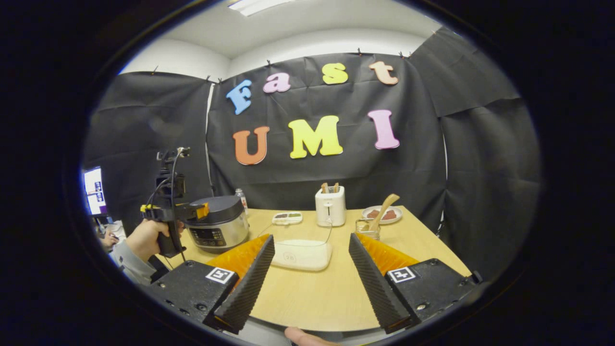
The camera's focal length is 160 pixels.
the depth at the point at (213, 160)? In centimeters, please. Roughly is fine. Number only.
104
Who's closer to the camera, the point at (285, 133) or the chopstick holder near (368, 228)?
chopstick holder near (368, 228)
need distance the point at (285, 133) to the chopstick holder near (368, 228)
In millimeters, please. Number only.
850
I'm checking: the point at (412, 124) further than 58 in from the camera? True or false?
false
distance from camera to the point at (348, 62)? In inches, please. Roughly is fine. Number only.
35
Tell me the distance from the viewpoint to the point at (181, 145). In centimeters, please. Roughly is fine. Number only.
98
